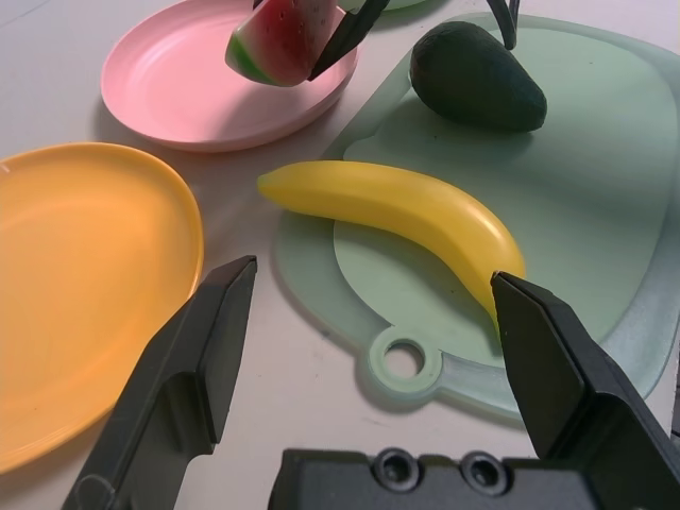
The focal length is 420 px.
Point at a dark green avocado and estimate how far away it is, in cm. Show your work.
Location: (465, 77)
Edges: (424, 35), (519, 131)
Apparent size = sqrt((519 - 424)^2 + (131 - 35)^2) = 135 px
Physical size: about 8.7 cm
Depth = focal length * physical size / apparent size = 420 * 8.7 / 135 = 27.1 cm
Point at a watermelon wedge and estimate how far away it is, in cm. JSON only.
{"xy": [287, 47], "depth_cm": 24.1}
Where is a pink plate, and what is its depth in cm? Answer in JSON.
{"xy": [171, 87], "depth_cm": 33.0}
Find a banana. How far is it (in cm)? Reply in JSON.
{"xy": [409, 204], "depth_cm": 21.5}
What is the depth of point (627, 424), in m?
0.073
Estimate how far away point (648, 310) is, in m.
0.207
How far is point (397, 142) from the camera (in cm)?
28.6
